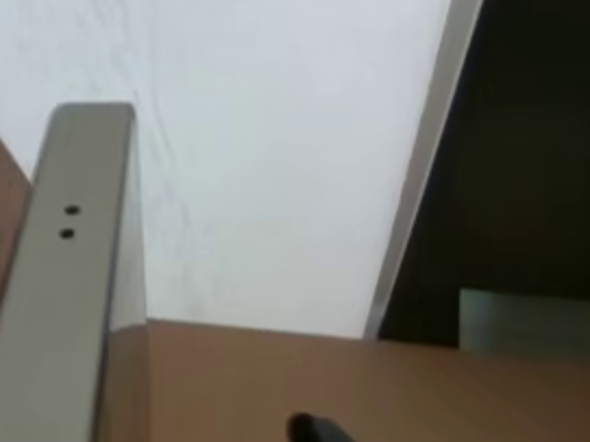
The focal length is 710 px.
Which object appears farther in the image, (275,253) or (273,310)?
(273,310)

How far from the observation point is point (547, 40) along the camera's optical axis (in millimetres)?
1266

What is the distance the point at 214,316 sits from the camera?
3.409 feet

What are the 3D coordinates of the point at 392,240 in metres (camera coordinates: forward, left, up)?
(0.769, -0.096, -0.020)

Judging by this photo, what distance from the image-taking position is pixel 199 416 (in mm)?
1005

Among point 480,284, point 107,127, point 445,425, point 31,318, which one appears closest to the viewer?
point 31,318

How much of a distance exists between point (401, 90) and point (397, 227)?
0.23m

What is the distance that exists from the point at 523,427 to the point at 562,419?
0.05 metres

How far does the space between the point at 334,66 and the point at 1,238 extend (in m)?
0.35

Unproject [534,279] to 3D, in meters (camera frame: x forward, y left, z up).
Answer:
(1.064, -0.321, -0.080)

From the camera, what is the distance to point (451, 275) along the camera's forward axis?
3.528 ft

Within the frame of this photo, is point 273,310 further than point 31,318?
Yes

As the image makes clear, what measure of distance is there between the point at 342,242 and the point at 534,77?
24.09 inches

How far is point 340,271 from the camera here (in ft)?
2.79

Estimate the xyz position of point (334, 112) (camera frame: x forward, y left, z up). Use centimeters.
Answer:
(56.1, -2.7, 8.4)

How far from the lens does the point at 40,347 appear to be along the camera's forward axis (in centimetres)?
8.3

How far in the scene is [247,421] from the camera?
1.00 metres

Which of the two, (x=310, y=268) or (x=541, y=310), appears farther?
(x=541, y=310)

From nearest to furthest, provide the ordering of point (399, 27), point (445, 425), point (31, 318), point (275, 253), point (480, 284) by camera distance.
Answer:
point (31, 318) < point (399, 27) < point (275, 253) < point (445, 425) < point (480, 284)

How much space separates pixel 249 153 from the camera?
0.62 metres

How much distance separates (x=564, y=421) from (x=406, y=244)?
0.37 m

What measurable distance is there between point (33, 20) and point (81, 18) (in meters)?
0.04

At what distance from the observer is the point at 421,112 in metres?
0.56
